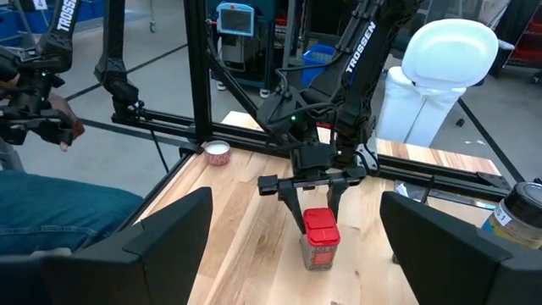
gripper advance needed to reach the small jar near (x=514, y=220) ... 12 cm.
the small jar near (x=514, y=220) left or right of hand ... Right.
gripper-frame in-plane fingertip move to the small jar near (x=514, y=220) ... 22 cm right / 9 cm down.
